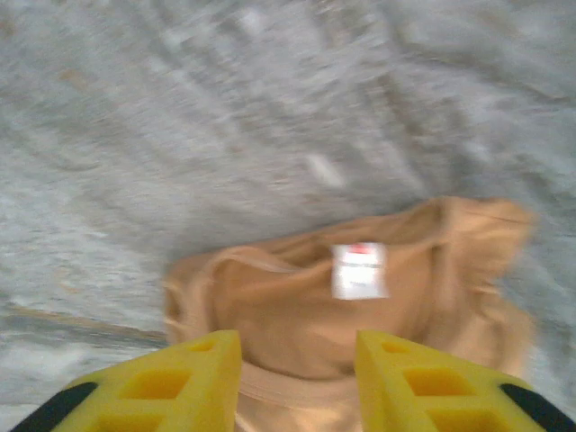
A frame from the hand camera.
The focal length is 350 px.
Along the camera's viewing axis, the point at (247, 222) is 225 mm out.
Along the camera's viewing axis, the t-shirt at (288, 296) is 193 mm out.
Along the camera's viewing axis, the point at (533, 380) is 309 mm out.
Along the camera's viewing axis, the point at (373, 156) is 264 mm out.
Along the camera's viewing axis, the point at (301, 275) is 195 mm out.
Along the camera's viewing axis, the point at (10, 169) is 181 mm out.
